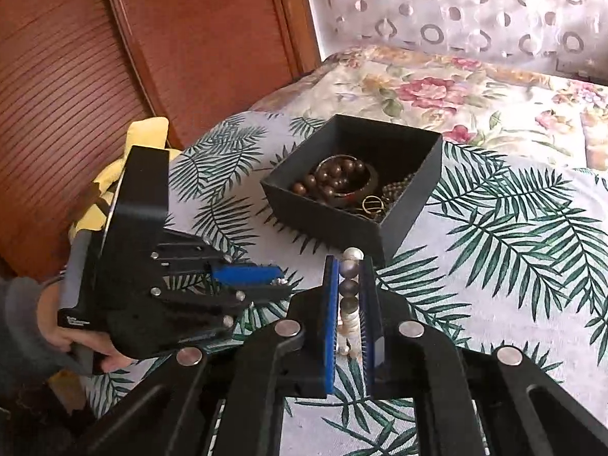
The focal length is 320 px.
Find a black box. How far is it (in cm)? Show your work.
Location: (399, 151)
Edges: (296, 148), (422, 207)
Span in the image = √((422 - 296)² + (207 - 148)²) = 139 px
Real span ≈ 13.7 cm
Distance = focal length × real span / span in the image = 320 × 13.7 / 139 = 31.5 cm
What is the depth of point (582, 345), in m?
0.16
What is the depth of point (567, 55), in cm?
147.1
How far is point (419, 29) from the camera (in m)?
1.89
